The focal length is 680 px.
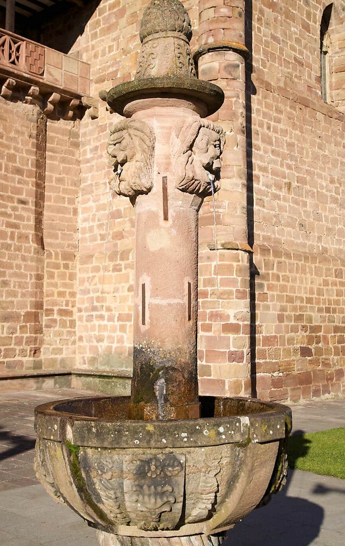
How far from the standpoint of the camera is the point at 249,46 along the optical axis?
11721 millimetres

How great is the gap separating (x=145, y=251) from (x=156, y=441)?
129 centimetres

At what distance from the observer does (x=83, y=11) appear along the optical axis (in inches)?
565

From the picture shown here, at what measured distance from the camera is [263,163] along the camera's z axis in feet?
38.6

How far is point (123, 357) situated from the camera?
12395 millimetres

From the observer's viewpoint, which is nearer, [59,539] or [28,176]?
[59,539]

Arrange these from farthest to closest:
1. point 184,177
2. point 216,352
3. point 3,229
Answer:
point 3,229 → point 216,352 → point 184,177

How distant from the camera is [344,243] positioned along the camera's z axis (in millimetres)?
13757

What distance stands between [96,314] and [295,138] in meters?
5.01

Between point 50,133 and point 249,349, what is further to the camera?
point 50,133

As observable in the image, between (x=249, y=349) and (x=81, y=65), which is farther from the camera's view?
(x=81, y=65)

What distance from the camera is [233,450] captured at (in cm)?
315

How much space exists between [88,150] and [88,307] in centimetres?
315

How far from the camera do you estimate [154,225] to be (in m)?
3.99

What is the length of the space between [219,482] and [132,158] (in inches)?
76.0

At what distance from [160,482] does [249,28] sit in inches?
404

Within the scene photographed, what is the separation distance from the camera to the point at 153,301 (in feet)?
12.8

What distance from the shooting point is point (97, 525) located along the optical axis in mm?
3321

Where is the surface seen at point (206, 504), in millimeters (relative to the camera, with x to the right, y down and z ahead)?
(155, 1054, 3143)

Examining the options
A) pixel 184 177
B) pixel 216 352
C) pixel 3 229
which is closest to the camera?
pixel 184 177

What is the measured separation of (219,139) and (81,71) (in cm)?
1029

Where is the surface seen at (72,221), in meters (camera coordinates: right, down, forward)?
(-2.01, -1.03, 13.67)

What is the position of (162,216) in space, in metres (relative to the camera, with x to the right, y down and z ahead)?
(-0.06, -0.33, 3.98)
